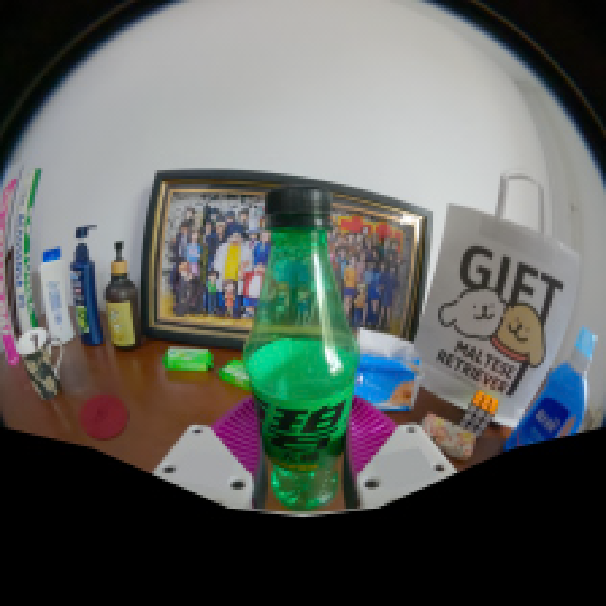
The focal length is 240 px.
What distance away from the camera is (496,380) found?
29.0 centimetres

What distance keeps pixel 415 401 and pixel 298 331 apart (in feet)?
1.26

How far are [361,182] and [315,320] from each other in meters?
0.52

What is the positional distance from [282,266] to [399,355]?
31.4cm

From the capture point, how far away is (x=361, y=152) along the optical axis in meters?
0.47

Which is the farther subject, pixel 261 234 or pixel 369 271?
pixel 369 271

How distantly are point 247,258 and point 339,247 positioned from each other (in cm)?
18.4

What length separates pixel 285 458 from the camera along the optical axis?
4.10 inches

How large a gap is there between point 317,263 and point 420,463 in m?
0.09

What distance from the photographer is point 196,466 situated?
0.07 meters

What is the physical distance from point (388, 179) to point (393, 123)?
181 millimetres

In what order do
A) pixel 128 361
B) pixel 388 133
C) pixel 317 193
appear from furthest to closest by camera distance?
pixel 388 133 > pixel 128 361 > pixel 317 193

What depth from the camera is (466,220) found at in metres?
0.33

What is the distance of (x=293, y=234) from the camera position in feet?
0.29

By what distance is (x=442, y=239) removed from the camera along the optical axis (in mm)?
366

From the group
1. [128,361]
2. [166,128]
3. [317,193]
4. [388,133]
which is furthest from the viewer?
[388,133]

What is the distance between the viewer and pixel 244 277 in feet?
1.46

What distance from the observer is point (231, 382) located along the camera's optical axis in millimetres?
358

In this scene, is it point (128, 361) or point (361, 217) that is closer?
point (128, 361)

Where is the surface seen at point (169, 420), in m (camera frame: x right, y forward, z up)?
(-0.182, 0.252, -0.161)

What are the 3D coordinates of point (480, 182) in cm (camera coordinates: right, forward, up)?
(58.9, 53.5, 39.8)

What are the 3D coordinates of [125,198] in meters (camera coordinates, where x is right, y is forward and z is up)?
(-0.438, 0.412, 0.254)
